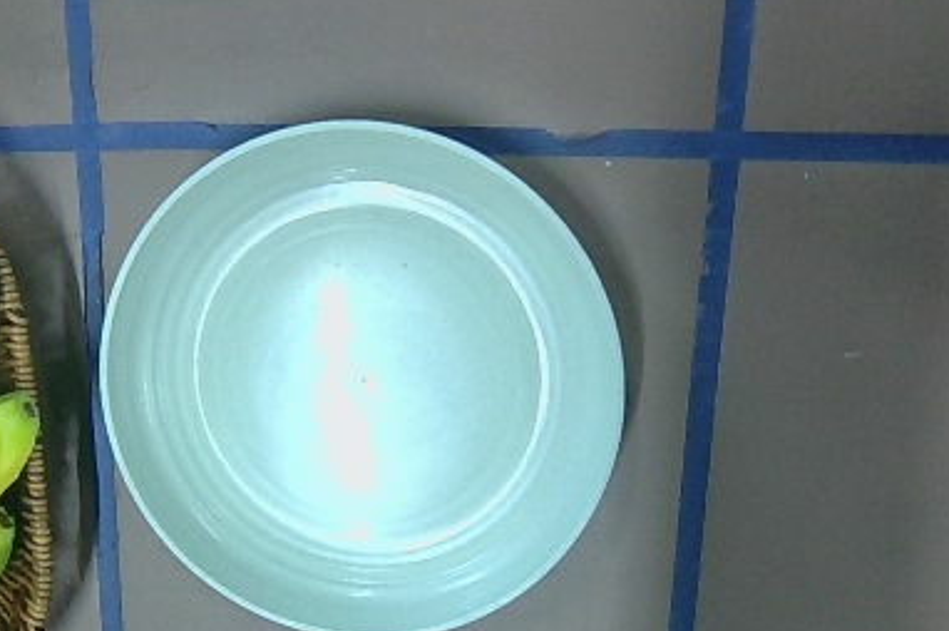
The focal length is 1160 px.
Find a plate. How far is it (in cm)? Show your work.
Pixel: (363, 383)
Opposite edges: (175, 192), (551, 568)
Span in pixels = √((551 − 175)² + (568 − 192)²) = 532 px
Actual span ≈ 19.7 cm
Distance from the camera = focal length × actual span / span in pixels = 1160 × 19.7 / 532 = 43.0 cm
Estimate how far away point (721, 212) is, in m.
0.42
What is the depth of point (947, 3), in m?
0.39
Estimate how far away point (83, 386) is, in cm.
47.5
